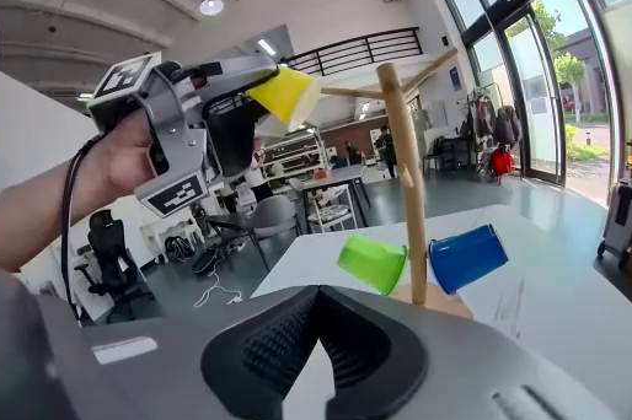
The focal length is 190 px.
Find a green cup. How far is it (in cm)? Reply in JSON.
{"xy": [375, 263], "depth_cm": 21.2}
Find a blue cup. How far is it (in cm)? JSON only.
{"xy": [462, 258], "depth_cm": 16.8}
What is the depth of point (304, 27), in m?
3.98
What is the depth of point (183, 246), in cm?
287.3
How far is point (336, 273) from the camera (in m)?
0.42
